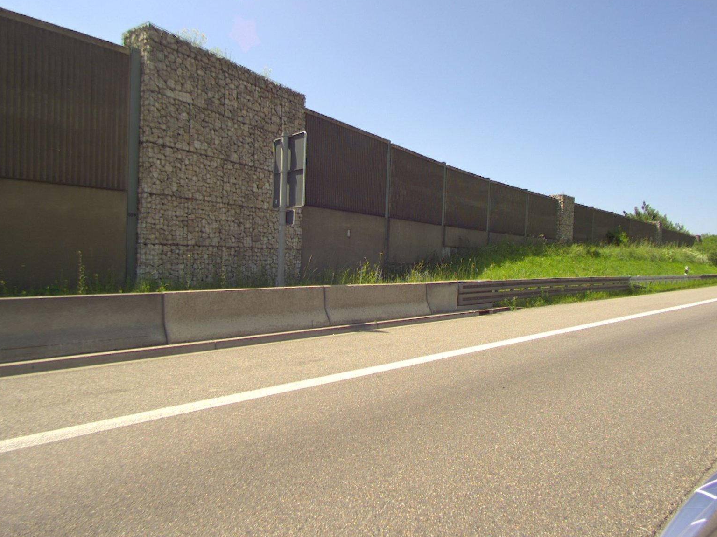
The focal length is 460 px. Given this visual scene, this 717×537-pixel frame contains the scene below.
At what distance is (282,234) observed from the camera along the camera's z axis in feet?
34.4

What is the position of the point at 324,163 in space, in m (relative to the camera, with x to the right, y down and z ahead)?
(-1.08, -3.22, 14.62)

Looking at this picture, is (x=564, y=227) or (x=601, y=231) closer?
(x=564, y=227)

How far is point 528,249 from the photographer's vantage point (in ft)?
86.2

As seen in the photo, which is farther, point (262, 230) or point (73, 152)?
point (262, 230)

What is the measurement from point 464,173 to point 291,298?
15973 millimetres

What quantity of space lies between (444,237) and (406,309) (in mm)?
10951

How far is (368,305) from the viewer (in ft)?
35.7

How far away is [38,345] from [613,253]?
3715 centimetres

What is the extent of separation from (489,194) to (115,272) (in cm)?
2076

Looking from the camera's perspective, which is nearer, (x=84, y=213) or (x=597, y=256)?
(x=84, y=213)

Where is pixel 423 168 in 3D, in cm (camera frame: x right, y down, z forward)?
(277, -413, 1989)

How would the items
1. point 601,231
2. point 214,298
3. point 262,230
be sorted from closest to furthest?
1. point 214,298
2. point 262,230
3. point 601,231

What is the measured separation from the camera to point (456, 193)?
22.5m

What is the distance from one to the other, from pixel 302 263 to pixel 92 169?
657 cm

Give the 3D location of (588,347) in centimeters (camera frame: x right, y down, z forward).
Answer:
(401, 133, 832)

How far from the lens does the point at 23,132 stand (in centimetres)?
785

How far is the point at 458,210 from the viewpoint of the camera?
2273cm

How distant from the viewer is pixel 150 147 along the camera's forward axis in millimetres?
9240

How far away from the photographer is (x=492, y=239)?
25.7m

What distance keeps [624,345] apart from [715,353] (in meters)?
1.26

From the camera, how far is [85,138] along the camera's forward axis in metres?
8.57

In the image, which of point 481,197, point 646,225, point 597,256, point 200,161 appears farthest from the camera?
point 646,225
